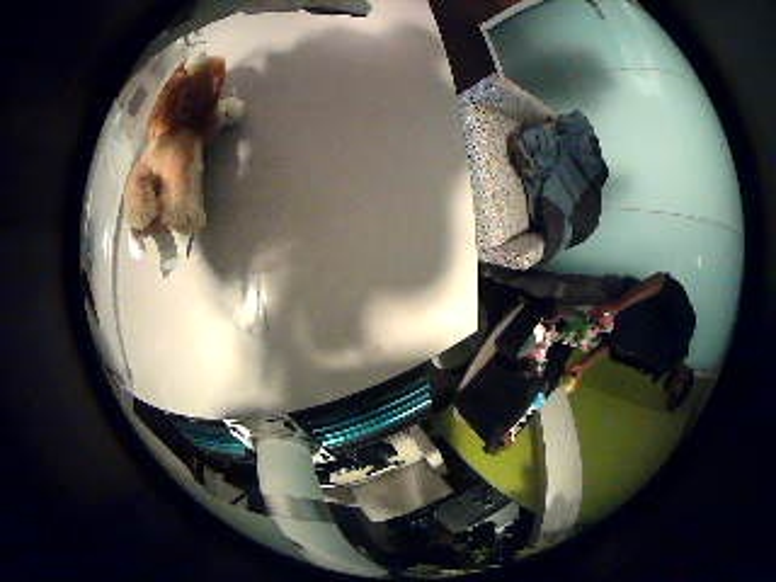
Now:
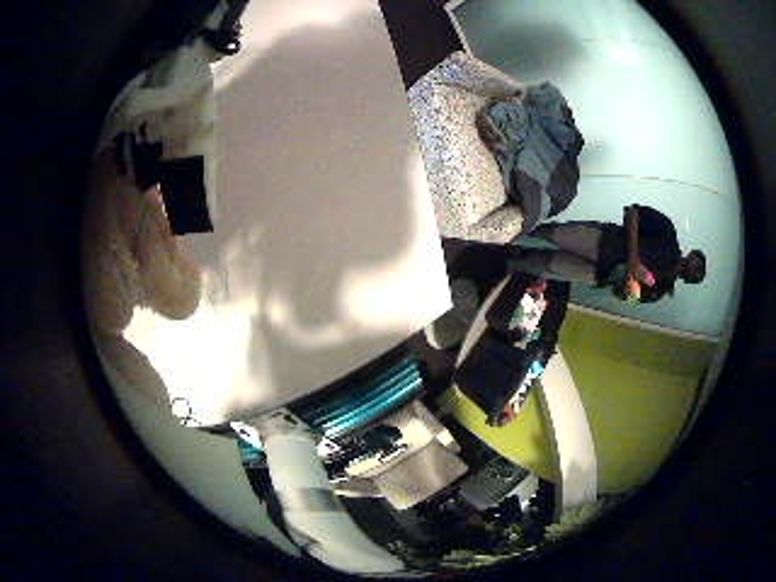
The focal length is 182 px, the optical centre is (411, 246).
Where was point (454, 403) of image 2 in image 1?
[449, 427]
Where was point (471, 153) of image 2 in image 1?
[499, 176]
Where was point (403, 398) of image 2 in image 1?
[407, 419]
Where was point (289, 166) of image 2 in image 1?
[333, 169]
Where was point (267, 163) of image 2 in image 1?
[309, 163]
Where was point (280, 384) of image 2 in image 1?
[287, 394]
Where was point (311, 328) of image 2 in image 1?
[332, 343]
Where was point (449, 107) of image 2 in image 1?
[483, 129]
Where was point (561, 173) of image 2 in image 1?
[584, 203]
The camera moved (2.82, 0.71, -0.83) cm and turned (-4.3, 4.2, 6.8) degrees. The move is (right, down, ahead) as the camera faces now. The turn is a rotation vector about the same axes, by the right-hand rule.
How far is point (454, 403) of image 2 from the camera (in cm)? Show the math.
In image 1: (449, 427)
Lens distortion: too large to triangulate
Estimated depth ≈ 154.7 cm
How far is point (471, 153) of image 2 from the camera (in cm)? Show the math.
In image 1: (499, 176)
Lens distortion: too large to triangulate
Estimated depth ≈ 75.8 cm
